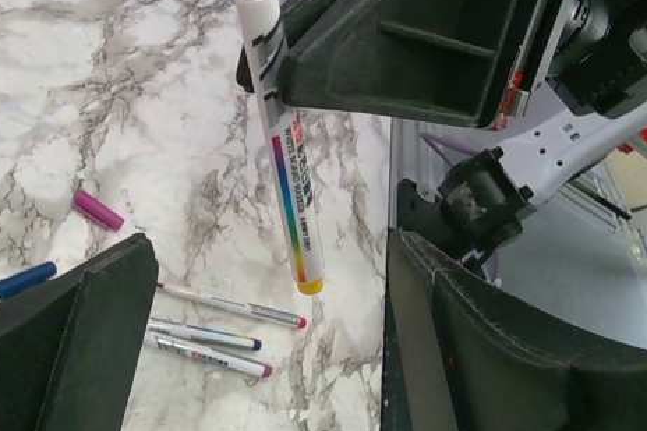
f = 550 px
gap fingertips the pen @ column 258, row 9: 6.3 cm
